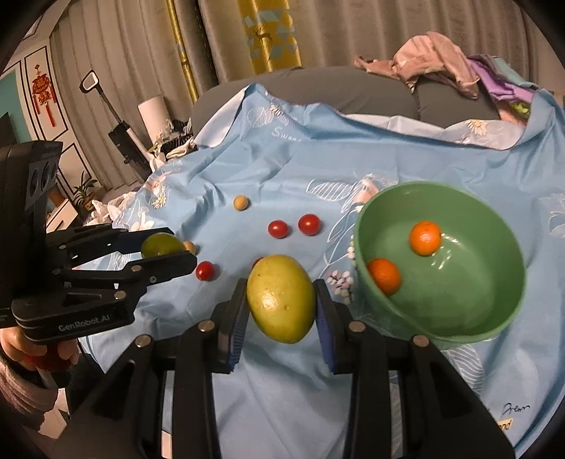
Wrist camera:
Tell me if the red tomato located at (309, 224) would slide into a 2 cm opening without touching the sides.
No.
I need to know which is nearer the camera, the green bowl or the red tomato located at (309, 224).
The green bowl.
How much is the width of the yellow-green fruit located at (281, 298)?
Roughly 3.2 cm.
Give me the range from the camera to the small orange located at (383, 271).
Roughly 20.3 cm.
Estimate how far from the lens the yellow-green fruit located at (281, 298) is.
Roughly 9.2 cm.
